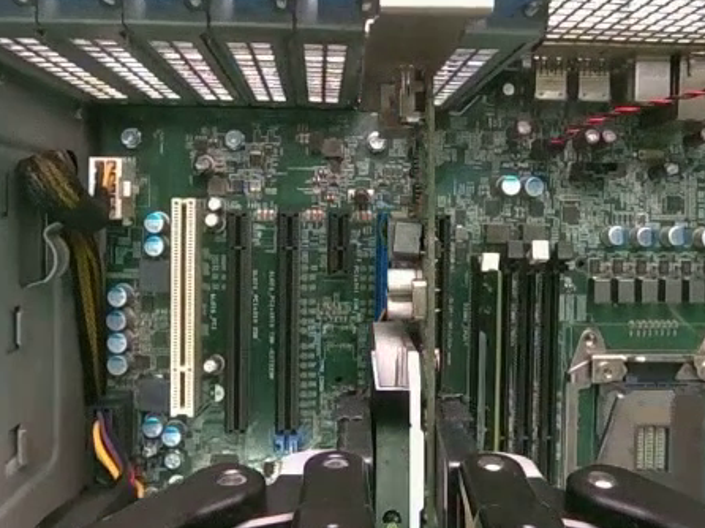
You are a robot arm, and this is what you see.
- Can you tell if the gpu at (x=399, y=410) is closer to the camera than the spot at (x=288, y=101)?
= Yep.
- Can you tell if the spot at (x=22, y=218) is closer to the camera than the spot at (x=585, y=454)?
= Yep.
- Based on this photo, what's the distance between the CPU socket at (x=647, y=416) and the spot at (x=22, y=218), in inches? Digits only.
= 10.1
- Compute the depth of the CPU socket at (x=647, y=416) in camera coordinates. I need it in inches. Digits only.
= 10.5
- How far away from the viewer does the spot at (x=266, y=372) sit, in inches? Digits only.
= 10.2
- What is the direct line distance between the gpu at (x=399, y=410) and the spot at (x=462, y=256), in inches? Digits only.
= 5.2
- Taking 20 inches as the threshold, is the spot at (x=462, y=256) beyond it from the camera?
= Nope.
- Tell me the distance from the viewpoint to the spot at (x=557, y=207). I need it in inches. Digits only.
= 10.3
